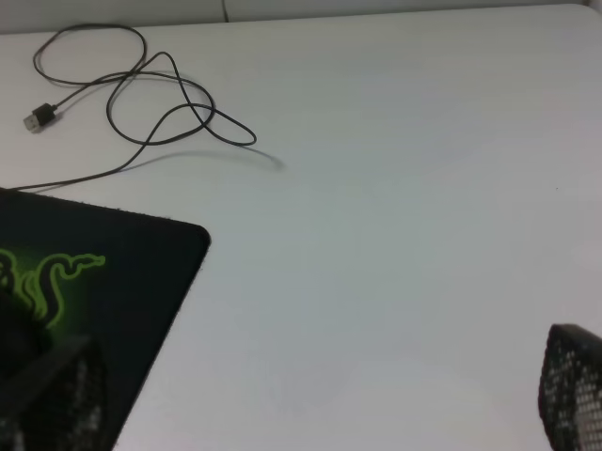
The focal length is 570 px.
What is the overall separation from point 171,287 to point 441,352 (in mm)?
200

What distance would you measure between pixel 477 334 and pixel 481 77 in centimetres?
28.4

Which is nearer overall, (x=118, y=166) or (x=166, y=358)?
(x=166, y=358)

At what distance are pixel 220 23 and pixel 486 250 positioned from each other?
0.397m

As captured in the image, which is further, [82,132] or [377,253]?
[82,132]

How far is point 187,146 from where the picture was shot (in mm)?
523

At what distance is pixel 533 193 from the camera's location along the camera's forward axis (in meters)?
0.472

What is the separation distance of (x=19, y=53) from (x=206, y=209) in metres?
0.328

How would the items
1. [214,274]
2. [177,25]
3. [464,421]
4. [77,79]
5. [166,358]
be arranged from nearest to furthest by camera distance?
1. [464,421]
2. [166,358]
3. [214,274]
4. [77,79]
5. [177,25]

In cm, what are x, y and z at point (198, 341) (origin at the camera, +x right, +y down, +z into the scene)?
(-7.3, 8.1, 40.1)

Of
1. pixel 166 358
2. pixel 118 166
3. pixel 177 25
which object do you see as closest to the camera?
pixel 166 358

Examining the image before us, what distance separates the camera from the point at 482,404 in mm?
365

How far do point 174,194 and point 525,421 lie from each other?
0.315m

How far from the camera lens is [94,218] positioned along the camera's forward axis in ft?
1.552

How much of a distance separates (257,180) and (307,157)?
0.166ft

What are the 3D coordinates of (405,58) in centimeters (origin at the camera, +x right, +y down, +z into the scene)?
(10.5, -17.1, 58.9)

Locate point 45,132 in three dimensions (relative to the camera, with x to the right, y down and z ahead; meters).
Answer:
(-0.243, -0.088, 0.546)

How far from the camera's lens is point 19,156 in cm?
52.7

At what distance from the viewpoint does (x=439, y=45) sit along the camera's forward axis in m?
0.601

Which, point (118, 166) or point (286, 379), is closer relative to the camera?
point (286, 379)

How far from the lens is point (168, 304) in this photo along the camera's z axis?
0.420 meters

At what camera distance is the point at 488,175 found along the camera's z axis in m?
0.487

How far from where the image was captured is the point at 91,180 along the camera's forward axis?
502 millimetres
